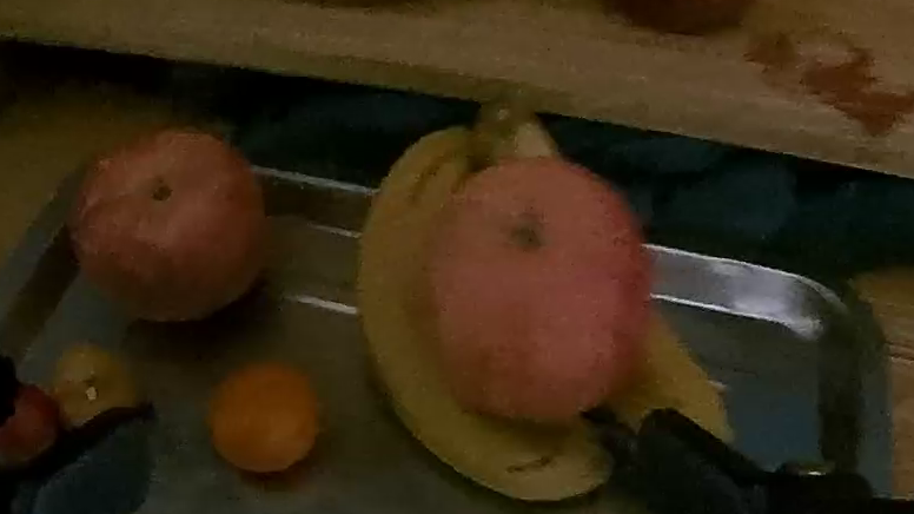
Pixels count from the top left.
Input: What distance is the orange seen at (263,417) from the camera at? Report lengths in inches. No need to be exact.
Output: 10in
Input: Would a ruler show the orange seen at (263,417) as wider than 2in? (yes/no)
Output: no
